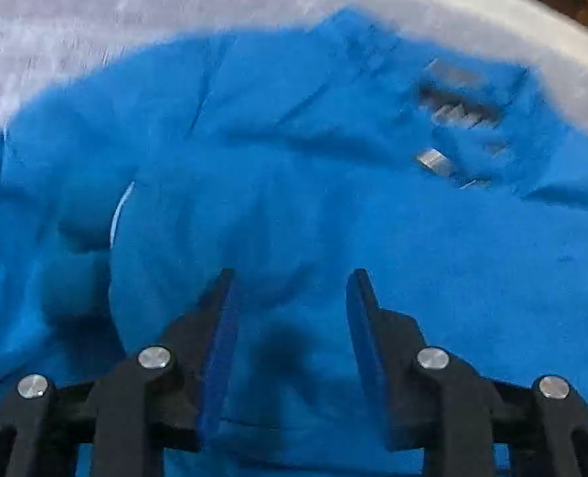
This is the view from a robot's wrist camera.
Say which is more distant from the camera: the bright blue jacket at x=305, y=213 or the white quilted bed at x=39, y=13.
The white quilted bed
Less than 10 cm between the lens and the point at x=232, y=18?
No
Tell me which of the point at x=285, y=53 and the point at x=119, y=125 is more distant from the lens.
The point at x=285, y=53
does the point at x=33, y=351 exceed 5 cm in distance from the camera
Yes
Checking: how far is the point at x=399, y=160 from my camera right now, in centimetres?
20.8 cm
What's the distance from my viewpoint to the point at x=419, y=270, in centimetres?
17.2 cm
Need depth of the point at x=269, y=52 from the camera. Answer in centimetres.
21.3 cm
